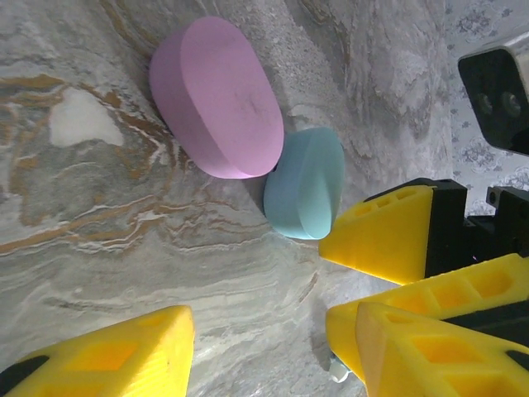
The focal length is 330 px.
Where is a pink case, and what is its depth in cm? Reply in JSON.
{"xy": [216, 98], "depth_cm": 10.7}
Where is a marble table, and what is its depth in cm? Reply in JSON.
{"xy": [98, 231], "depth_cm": 10.2}
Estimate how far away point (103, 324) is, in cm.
10.3
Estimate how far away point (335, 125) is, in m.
0.23
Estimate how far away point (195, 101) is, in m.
0.10
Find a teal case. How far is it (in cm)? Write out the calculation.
Location: (305, 184)
Edge pixels: (293, 237), (316, 127)
Apparent size = sqrt((316 - 293)^2 + (237 - 127)^2) = 112 px
Actual size ≈ 5.6 cm
Depth = focal length * actual size / apparent size = 330 * 5.6 / 112 = 16.5 cm
